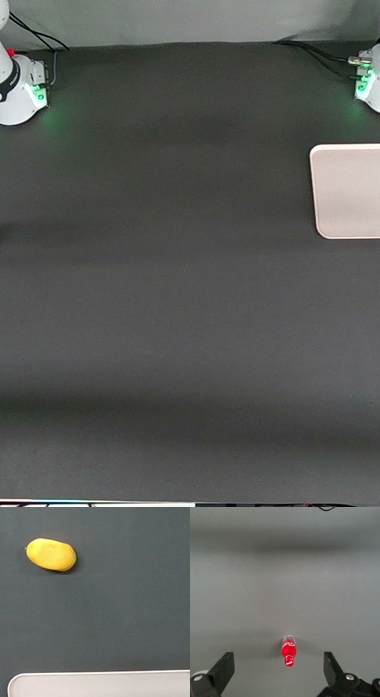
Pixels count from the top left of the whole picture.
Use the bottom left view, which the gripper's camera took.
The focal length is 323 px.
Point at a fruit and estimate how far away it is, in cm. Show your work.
Location: (52, 555)
Opposite edges: (24, 549), (77, 560)
Apparent span = sqrt((77 - 24)^2 + (560 - 549)^2) = 54 px
Physical span ≈ 8.9 cm
Distance from the camera = focal length * physical span / apparent span = 323 * 8.9 / 54 = 53.2 cm
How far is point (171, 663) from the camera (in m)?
0.603
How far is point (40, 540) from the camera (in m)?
0.535
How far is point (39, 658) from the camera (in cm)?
60.6
